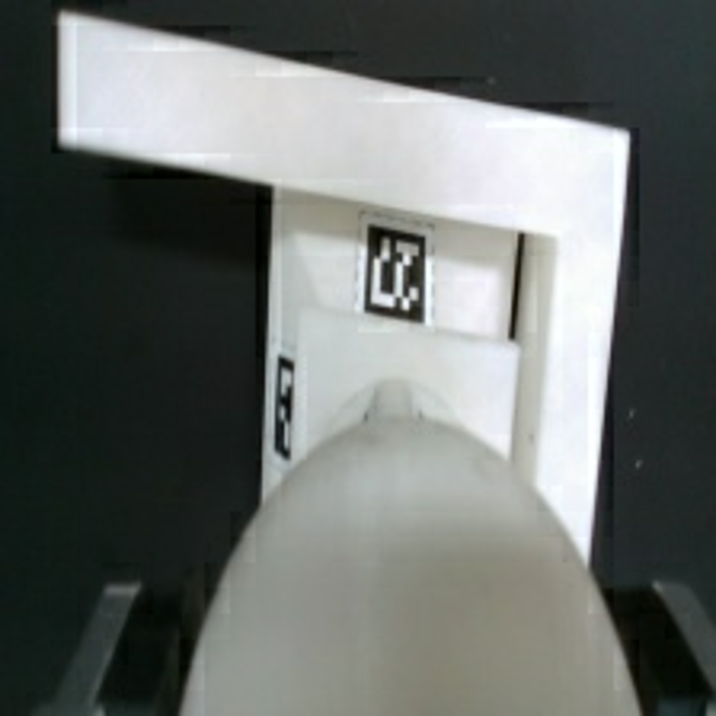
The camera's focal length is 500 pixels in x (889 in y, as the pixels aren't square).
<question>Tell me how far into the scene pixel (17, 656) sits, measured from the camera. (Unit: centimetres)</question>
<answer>approximately 20.1 centimetres</answer>
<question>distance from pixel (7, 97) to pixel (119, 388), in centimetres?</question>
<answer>approximately 6.9 centimetres</answer>
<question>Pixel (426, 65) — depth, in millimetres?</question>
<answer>approximately 180 millimetres</answer>
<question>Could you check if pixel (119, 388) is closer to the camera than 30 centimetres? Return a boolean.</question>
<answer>true</answer>
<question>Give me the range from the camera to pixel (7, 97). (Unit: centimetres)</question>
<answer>approximately 17.8 centimetres</answer>
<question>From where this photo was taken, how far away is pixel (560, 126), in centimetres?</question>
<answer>approximately 15.5 centimetres</answer>
